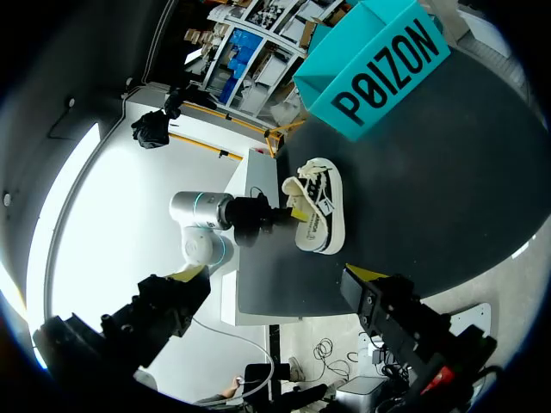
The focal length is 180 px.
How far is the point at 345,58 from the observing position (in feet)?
1.371

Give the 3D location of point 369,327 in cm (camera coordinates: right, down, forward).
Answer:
(4.7, 6.2, 6.7)

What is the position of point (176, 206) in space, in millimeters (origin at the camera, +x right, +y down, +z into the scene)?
(-285, 4, 454)

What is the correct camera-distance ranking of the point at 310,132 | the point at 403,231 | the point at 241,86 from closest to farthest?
1. the point at 403,231
2. the point at 310,132
3. the point at 241,86

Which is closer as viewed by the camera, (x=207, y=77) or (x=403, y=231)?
(x=403, y=231)

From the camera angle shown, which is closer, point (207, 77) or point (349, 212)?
point (349, 212)

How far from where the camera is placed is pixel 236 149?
251.7cm

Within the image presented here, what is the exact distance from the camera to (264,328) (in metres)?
1.562

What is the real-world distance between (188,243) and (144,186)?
5.515 feet

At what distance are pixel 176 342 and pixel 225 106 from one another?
2830 millimetres

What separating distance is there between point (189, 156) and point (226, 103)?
0.898 m

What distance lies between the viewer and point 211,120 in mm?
2111

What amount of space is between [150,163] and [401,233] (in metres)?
2.287

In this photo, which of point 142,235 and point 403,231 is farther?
point 142,235

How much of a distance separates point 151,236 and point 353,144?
5.808ft

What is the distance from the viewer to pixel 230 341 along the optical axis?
1333mm

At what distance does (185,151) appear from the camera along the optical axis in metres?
2.002

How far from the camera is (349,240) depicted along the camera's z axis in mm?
360

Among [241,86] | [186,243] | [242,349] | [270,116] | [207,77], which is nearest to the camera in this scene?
[186,243]

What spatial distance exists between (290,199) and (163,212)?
164.8 centimetres

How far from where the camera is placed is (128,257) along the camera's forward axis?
1193 millimetres

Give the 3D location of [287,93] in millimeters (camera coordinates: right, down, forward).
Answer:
(149, -1568, 2201)

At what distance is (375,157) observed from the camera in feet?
1.132
